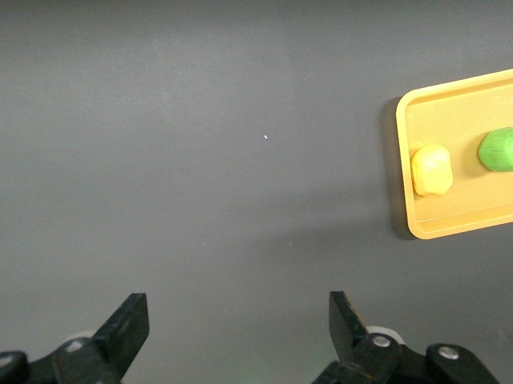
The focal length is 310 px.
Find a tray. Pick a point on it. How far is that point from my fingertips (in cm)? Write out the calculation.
Where the fingertips would meet: pixel (239, 312), depth ≈ 16.4 cm
Tray: pixel (451, 115), depth ≈ 53.6 cm
Forward = object depth - fingertip depth = 53.6 - 16.4 = 37.2 cm
Right of the fingertips ≈ 34.5 cm
Down from the fingertips ≈ -20.1 cm
Total distance = √(forward² + right² + down²) = √(37.2² + 34.5² + (-20.1)²) = 54.6 cm
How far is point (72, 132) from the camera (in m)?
0.530
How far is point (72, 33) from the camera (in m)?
0.499
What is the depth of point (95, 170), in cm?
54.4
